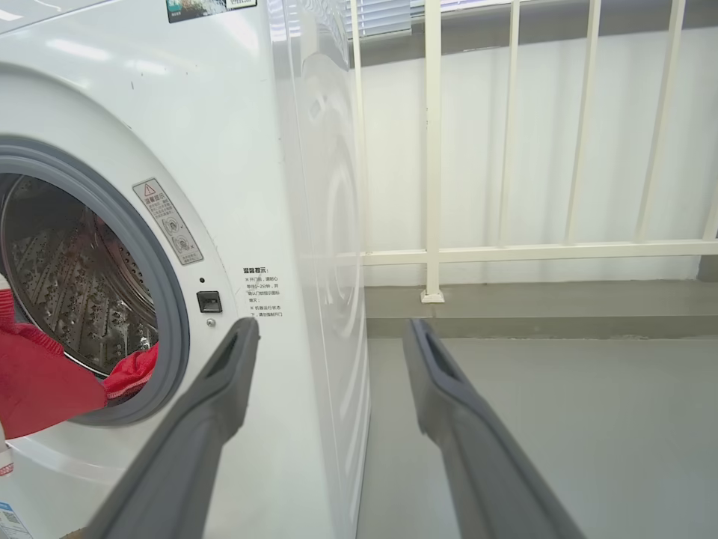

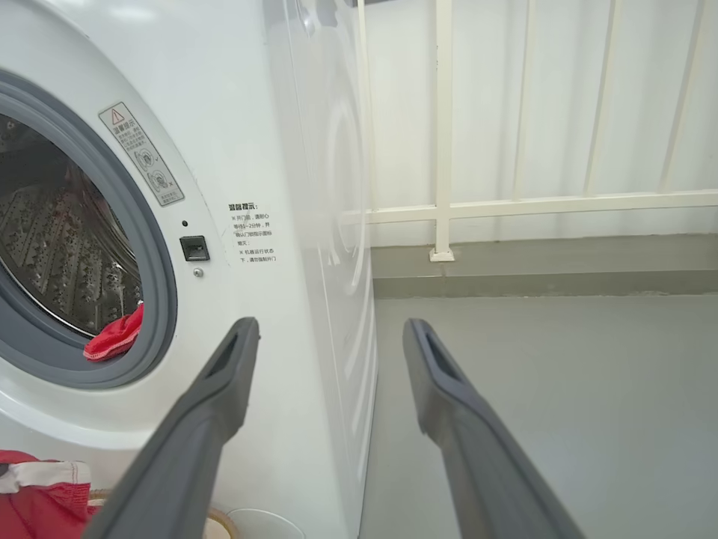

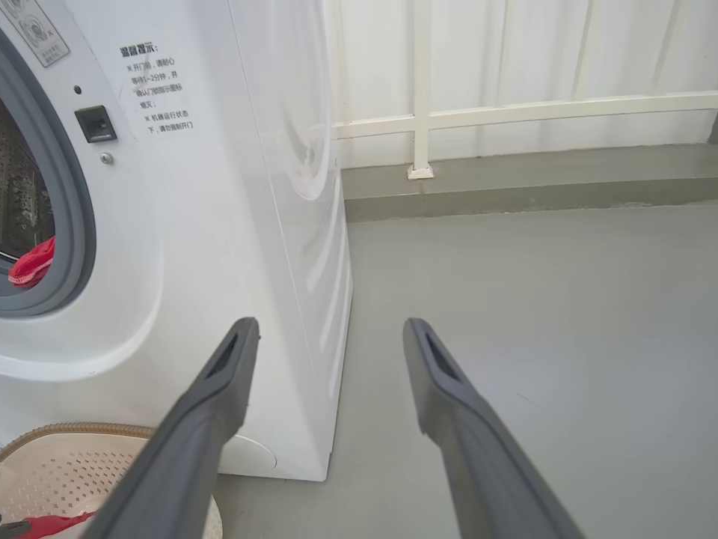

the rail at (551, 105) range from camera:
94 centimeters
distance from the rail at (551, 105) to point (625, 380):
69 centimeters
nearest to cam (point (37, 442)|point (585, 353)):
Point (37, 442)
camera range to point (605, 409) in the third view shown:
52 centimeters
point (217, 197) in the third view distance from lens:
22 centimeters
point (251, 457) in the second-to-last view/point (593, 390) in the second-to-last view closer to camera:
Point (251, 457) in the second-to-last view
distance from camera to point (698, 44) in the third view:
90 centimeters
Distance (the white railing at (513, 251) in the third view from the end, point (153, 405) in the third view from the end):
99 centimeters
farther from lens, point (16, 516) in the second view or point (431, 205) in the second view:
Point (431, 205) in the second view
